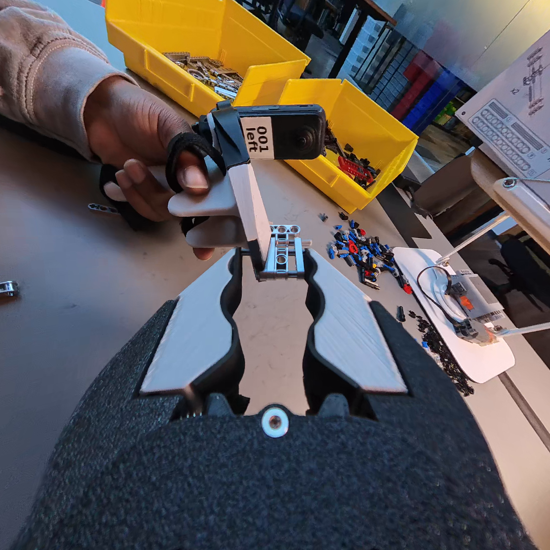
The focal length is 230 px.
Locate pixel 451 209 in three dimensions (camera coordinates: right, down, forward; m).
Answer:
(1.703, -0.635, 2.229)

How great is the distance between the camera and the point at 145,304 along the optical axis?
0.620 ft

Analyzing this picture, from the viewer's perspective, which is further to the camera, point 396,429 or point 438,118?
point 438,118

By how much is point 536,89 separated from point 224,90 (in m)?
0.451

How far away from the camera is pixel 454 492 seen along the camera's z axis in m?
0.042

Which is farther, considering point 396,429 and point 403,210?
point 403,210

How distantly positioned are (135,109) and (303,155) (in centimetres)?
14.5

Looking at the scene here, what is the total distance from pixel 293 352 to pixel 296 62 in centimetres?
50.2

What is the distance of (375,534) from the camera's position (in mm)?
38

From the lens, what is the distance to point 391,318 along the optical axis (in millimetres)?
85

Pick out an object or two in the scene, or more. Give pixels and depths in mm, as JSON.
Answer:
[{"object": "sleeve", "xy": [38, 59], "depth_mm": 159}, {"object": "yellow bins", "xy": [208, 35], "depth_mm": 473}, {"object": "tabletop", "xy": [89, 312], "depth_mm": 170}]

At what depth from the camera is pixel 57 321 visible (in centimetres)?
15.9

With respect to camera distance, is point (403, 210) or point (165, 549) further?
point (403, 210)

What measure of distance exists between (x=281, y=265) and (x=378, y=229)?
358 millimetres

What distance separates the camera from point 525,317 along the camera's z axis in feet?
6.974

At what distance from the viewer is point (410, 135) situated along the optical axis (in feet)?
1.682

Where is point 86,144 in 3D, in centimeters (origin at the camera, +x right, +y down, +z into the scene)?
(-14.7, -10.2, 17.9)

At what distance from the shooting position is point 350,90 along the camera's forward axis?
0.521m
